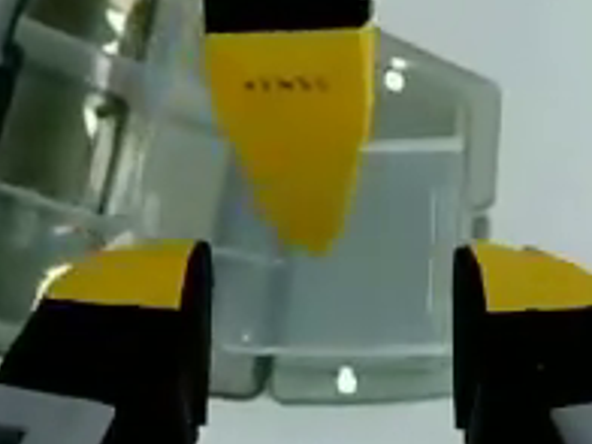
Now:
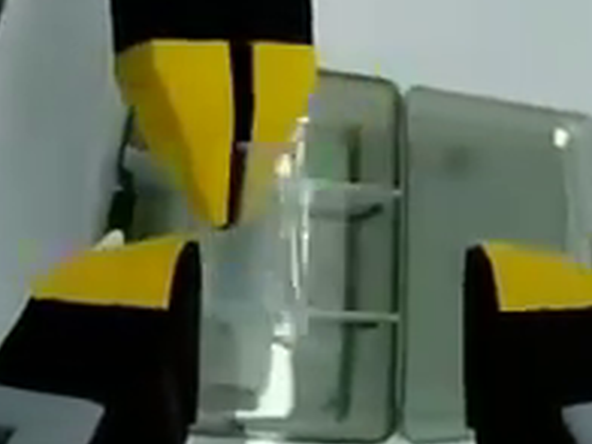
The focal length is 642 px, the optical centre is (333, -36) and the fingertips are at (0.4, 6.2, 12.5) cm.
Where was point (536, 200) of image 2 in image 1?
[427, 159]
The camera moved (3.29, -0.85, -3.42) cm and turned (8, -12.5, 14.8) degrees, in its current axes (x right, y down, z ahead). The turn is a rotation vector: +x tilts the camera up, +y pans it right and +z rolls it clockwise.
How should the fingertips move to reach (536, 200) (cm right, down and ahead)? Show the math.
Same point in image 1: (427, 159)
Lens distortion: too large to triangulate
Depth ≈ 29.5 cm
Right of the camera ≈ 10.2 cm
Down from the camera ≈ 11.9 cm
Offset = (right, down, depth) − fingertips = (10.2, 11.9, 29.5) − (0.4, 6.2, 12.5) = (9.8, 5.7, 17.0) cm
Between the fingers? no
